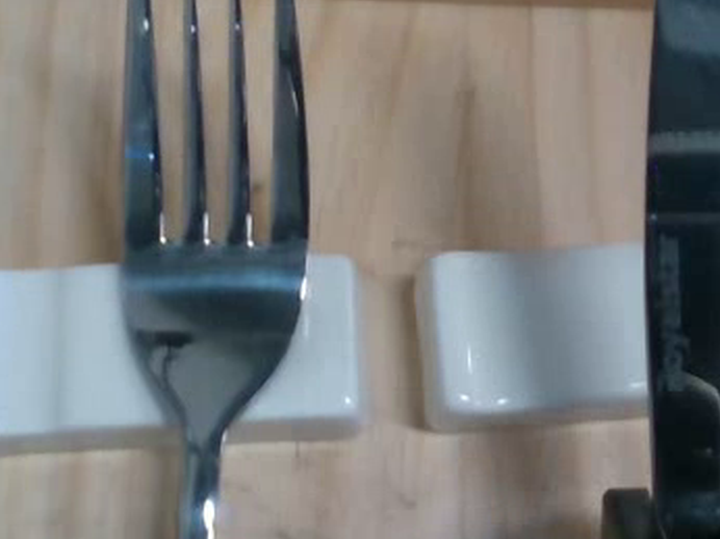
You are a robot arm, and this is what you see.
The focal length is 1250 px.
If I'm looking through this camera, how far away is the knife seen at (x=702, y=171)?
Estimated at 15.9 centimetres.
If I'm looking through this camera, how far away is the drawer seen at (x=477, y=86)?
Estimated at 27.3 centimetres.
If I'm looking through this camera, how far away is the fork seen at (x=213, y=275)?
Estimated at 23.5 centimetres.
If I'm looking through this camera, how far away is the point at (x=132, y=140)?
Estimated at 24.0 centimetres.
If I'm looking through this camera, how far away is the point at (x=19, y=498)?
Estimated at 24.3 centimetres.
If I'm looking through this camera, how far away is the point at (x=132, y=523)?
Estimated at 24.2 centimetres.
